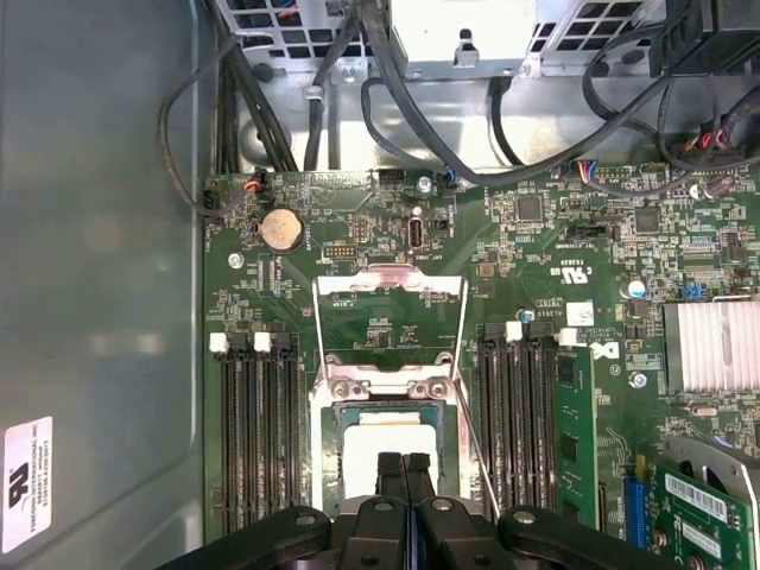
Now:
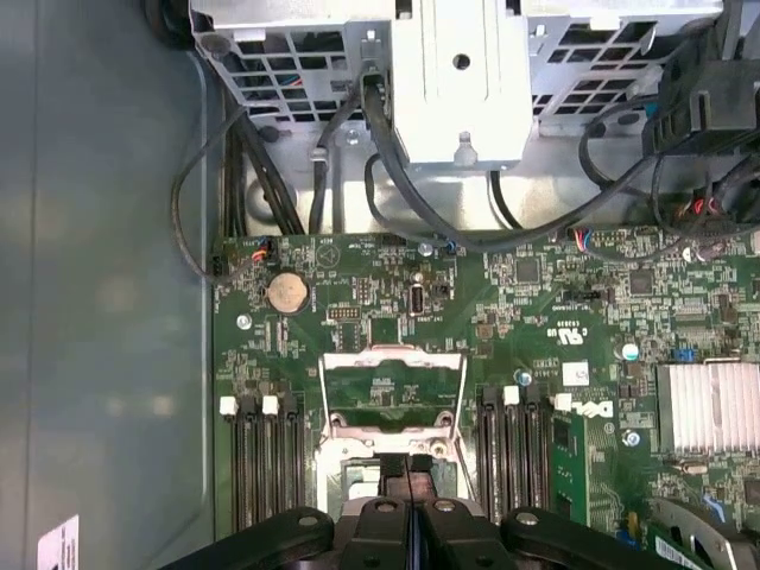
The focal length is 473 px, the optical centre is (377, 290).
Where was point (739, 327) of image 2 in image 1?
[748, 265]
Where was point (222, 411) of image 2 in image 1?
[212, 348]
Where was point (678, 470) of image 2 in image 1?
[687, 413]
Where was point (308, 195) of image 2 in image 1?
[303, 136]
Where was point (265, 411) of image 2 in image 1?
[257, 348]
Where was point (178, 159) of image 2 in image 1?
[168, 83]
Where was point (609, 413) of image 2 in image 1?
[615, 355]
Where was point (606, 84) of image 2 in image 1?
[611, 9]
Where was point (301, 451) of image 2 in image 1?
[294, 394]
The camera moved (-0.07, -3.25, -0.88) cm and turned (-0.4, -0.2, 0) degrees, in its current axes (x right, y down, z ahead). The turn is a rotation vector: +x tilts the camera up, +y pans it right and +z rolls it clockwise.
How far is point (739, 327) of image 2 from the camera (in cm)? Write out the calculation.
Same point in image 1: (748, 265)
Lens distortion: small
Corrected for the turn = (748, 265) rotated by (0.4, 0.2, 0) degrees = (751, 262)
Parallax in y = 262 − 327 = -65 px
Pixels from centre = 262 − 290 = -28 px
Depth = (focal length × move down − pixels from centre × move ahead) ÷ parallax = (473 × (-3.25) − (-28) × (-0.88)) ÷ (-65) = (-1537.25 − 24.64) ÷ (-65) = -1561.89 ÷ (-65) = 24.0 cm
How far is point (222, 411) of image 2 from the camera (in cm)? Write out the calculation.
Same point in image 1: (212, 348)
Lens distortion: small
Corrected for the turn = (212, 348) rotated by (0.4, 0.2, 0) degrees = (214, 345)
Parallax in y = 345 − 411 = -66 px
Pixels from centre = 345 − 290 = 55 px
Depth = (focal length × move down − pixels from centre × move ahead) ÷ parallax = (473 × (-3.25) − 55 × (-0.88)) ÷ (-66) = (-1537.25 − (-48.4)) ÷ (-66) = -1488.85 ÷ (-66) = 22.6 cm
